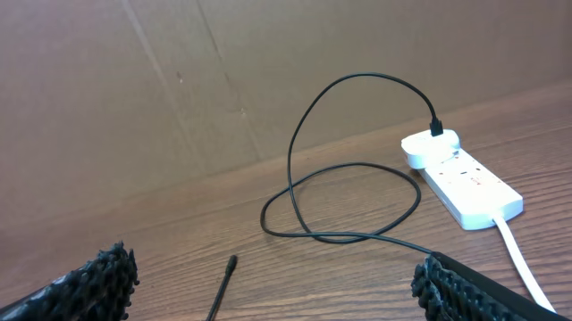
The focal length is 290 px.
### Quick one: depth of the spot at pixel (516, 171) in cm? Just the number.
35.7

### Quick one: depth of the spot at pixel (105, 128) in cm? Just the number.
66.3

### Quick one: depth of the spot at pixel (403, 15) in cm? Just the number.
50.9

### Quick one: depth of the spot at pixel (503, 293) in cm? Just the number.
6.6

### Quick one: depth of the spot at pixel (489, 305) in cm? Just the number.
6.7

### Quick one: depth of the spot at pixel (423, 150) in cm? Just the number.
38.0

